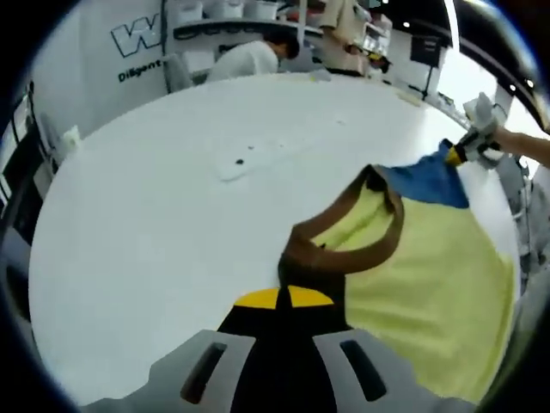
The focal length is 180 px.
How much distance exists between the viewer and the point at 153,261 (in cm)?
13.5

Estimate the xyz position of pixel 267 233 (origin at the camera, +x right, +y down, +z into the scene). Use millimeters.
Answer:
(-10, 23, 162)

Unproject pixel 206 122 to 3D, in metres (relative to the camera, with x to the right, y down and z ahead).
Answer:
(-0.144, -0.169, 0.315)

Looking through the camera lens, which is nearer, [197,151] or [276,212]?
[276,212]

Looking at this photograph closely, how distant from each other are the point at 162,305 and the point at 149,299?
16mm

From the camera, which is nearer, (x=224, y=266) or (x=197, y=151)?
(x=224, y=266)

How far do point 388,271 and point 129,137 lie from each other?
0.535 metres

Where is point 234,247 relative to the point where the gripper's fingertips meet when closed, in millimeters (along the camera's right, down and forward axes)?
(-36, -17, 28)

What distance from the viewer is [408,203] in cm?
18.1

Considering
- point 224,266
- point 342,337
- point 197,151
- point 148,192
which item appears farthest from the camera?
point 197,151

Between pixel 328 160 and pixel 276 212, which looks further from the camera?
pixel 328 160

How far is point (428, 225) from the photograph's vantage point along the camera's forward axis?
0.164m

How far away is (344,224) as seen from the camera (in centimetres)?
16.0

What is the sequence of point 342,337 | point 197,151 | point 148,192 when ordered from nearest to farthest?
point 342,337, point 148,192, point 197,151

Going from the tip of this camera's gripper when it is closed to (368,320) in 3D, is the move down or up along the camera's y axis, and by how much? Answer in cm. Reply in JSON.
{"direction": "down", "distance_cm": 3.5}

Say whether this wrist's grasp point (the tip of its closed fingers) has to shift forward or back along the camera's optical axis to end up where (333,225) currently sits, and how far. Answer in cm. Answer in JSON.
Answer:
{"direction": "forward", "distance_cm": 3.3}

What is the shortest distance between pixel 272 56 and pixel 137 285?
3.959 ft

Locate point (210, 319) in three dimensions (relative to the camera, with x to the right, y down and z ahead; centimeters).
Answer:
(-5.1, 8.2, 11.1)

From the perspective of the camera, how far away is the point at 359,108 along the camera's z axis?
1.404ft

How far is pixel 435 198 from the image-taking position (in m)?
0.191

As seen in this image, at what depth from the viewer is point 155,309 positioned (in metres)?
0.108

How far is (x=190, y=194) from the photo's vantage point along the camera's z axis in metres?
0.189

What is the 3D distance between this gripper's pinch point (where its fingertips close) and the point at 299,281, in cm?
1.7

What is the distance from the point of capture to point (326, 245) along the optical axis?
0.144 meters

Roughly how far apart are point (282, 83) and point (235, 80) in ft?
0.690

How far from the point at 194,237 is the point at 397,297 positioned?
0.189 m

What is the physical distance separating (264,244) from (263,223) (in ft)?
0.074
